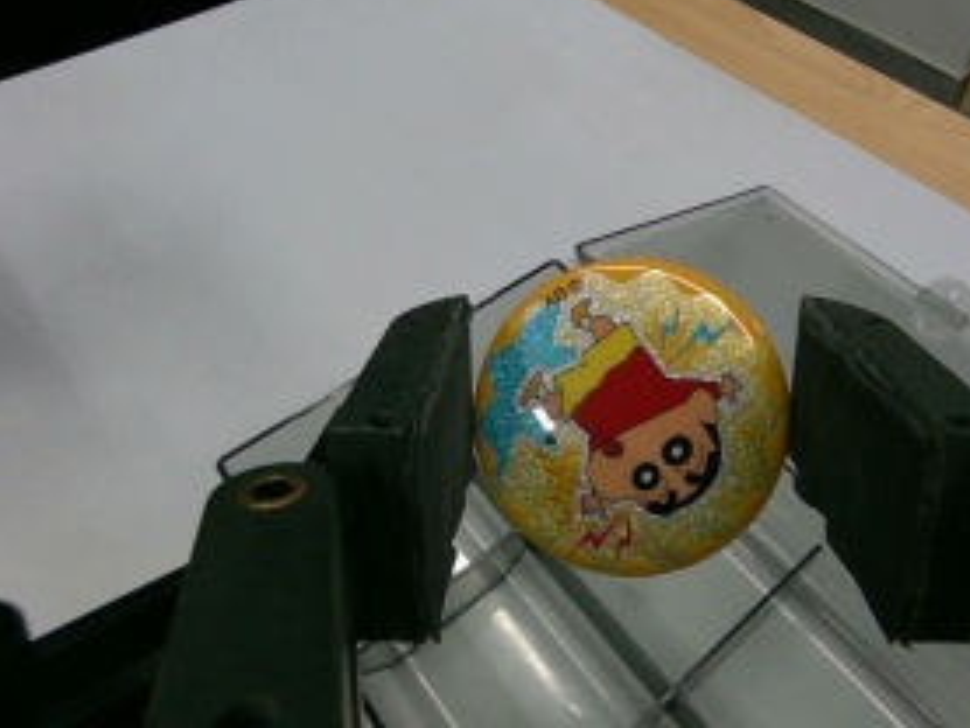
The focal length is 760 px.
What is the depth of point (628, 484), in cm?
8.9
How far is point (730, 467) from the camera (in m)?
0.089
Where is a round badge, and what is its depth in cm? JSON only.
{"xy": [632, 393], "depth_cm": 9.0}
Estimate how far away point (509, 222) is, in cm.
33.1
